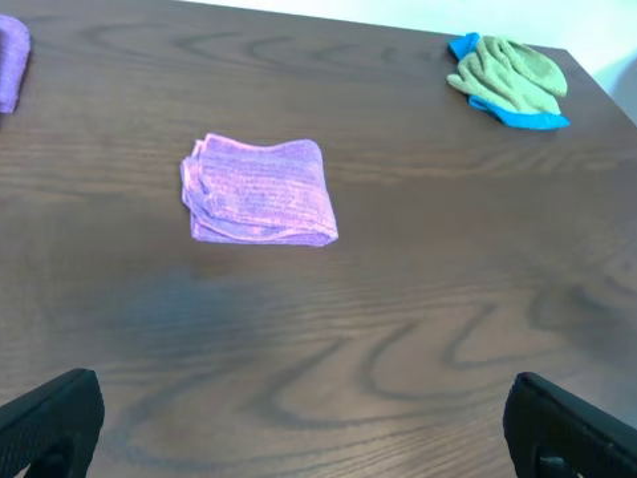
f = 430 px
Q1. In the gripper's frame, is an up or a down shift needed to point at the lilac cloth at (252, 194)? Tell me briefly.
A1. It's down in the gripper's frame.

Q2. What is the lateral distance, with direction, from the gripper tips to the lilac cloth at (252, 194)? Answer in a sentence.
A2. The left/right gap between the gripper fingers and the lilac cloth at (252, 194) measures 4.4 centimetres left.

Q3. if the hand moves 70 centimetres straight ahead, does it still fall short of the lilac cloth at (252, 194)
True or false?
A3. false

